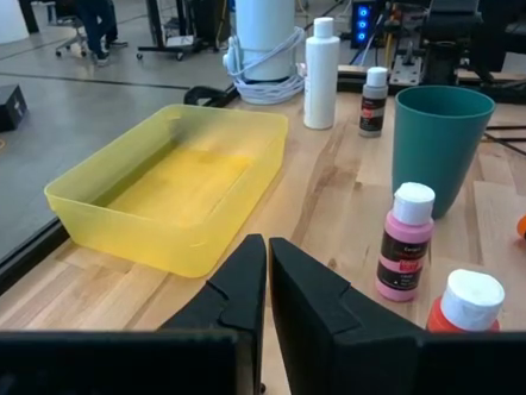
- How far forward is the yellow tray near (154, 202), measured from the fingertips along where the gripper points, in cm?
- Around 33.6 cm forward.
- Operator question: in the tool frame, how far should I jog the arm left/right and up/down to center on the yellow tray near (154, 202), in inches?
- Go 4.1 in left and 4.9 in down.
